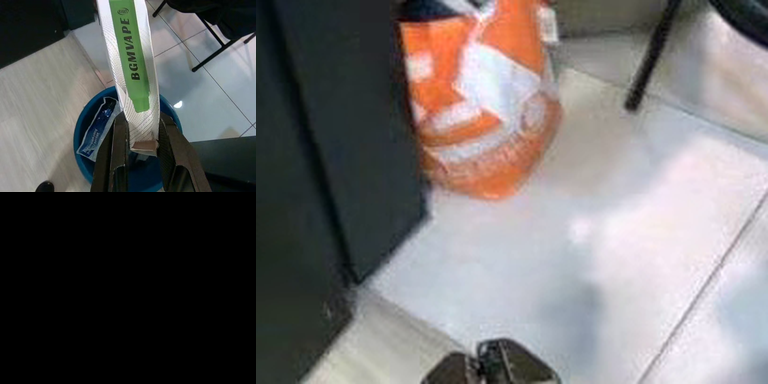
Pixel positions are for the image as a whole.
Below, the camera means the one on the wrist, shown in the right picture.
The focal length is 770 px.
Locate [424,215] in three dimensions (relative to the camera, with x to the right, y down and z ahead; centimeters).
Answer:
(-11.9, 3.3, 102.6)

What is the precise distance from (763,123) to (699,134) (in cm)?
9.3

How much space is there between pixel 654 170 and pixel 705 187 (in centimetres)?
7.2

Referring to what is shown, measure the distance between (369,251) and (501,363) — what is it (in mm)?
865

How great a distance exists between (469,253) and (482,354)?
91.4 centimetres

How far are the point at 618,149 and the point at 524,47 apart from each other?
0.879 ft

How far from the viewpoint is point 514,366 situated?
0.089m

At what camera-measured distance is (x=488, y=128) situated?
0.965 m

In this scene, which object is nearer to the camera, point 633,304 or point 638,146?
point 633,304

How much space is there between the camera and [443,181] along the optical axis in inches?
41.70

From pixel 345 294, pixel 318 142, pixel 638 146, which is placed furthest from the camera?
pixel 638 146

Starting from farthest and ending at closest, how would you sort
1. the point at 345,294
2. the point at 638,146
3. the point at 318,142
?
1. the point at 638,146
2. the point at 345,294
3. the point at 318,142

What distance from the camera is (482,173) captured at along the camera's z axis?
1.028 m

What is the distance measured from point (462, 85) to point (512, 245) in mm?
232

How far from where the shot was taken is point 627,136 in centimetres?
113.6

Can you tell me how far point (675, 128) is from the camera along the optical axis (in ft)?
3.750

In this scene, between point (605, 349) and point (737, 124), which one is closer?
point (605, 349)

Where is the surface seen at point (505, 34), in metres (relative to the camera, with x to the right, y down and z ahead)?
(-0.010, -0.172, 0.879)

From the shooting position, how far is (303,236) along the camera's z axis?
0.795m

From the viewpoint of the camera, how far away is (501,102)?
944 millimetres

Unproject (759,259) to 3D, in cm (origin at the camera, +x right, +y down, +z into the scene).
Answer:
(31.1, 8.8, 99.8)

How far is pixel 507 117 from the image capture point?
38.06 inches
